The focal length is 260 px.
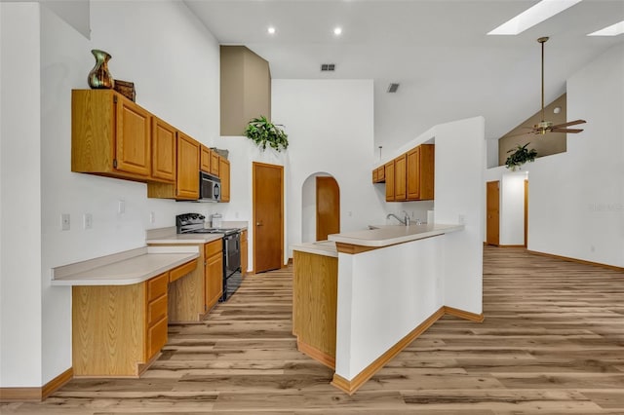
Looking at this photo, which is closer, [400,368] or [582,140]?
[400,368]

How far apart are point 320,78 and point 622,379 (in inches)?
249

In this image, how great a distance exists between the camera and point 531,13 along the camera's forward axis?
4441mm

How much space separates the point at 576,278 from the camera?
4578 millimetres

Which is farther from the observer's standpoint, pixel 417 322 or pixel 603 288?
pixel 603 288

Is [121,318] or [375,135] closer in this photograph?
[121,318]

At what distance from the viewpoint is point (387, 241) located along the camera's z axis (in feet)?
5.63

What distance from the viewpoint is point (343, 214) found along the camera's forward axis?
6191 mm

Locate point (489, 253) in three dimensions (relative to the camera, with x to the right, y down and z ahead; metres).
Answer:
(4.71, 1.23, 6.87)

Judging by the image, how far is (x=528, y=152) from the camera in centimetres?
700

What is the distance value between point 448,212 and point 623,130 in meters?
5.07

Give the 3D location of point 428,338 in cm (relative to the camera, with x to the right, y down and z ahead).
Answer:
(112, 125, 248)

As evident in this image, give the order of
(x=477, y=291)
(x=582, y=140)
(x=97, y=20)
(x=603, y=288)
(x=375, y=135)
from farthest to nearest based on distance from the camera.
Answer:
(x=375, y=135) → (x=582, y=140) → (x=603, y=288) → (x=477, y=291) → (x=97, y=20)

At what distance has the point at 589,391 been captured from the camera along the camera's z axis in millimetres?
1804

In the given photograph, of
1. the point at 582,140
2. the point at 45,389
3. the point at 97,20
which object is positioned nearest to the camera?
the point at 45,389

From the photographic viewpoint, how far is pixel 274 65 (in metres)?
5.62

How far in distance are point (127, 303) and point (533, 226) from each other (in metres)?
8.76

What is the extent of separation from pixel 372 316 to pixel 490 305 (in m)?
2.35

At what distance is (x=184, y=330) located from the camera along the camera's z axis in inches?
105

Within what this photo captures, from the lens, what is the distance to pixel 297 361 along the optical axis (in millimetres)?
2119

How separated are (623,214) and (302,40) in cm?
703

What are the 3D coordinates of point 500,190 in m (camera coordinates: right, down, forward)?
(5.81, -0.53, 7.99)

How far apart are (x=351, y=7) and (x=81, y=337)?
5127 mm
